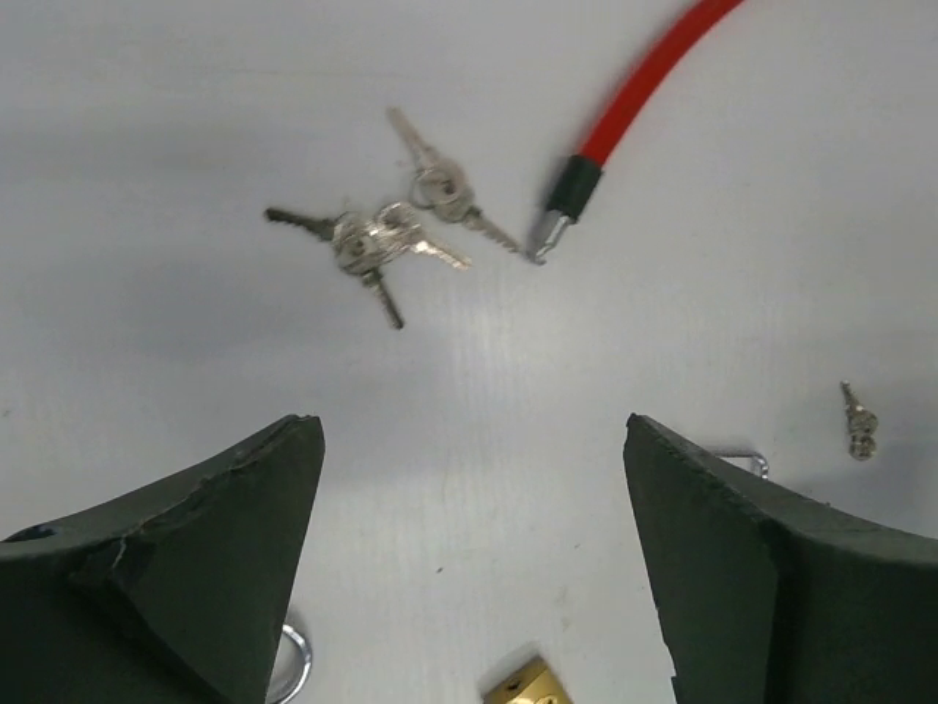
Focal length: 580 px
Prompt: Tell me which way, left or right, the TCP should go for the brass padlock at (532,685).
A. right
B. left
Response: A.

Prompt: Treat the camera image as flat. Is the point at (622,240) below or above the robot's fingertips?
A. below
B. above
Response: B.

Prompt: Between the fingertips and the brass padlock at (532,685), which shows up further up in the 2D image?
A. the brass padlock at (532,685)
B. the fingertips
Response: B.

